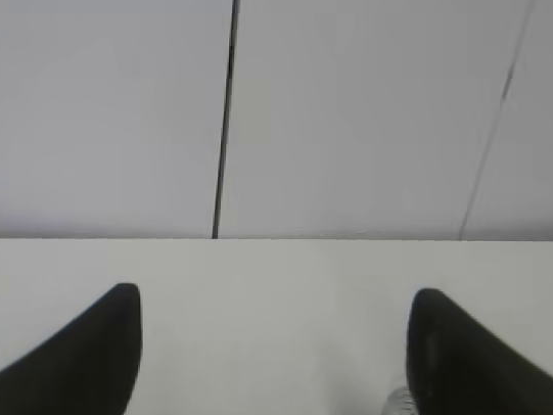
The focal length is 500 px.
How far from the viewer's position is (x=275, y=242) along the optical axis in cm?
71.2

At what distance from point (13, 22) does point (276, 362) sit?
443mm

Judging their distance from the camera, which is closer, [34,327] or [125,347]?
[125,347]

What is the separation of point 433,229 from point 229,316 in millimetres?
372

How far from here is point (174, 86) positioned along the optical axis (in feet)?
1.909

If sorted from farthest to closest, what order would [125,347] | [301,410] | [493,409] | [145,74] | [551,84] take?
1. [551,84]
2. [145,74]
3. [301,410]
4. [125,347]
5. [493,409]

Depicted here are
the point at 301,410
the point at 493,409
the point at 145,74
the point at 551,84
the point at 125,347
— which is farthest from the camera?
the point at 551,84

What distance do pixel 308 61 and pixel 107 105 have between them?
9.51 inches

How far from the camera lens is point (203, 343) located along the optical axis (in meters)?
0.527

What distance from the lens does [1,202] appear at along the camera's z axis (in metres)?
0.620

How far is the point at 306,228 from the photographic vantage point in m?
0.731

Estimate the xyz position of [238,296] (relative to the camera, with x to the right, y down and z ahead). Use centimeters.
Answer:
(-4.5, 10.5, 59.9)

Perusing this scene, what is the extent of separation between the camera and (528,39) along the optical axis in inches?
25.11

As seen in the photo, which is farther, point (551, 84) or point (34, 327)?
point (551, 84)

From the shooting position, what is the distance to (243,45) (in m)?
0.569

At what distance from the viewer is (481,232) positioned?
804 mm

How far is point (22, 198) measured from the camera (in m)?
0.622

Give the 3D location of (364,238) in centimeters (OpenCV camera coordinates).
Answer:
(13.2, 4.7, 76.3)

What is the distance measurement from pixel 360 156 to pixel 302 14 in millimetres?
210

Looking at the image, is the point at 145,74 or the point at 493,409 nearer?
the point at 493,409

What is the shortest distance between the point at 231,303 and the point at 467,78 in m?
0.413

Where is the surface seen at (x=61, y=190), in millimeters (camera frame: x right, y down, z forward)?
(-267, -21, 626)

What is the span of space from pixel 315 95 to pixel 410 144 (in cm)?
16.0
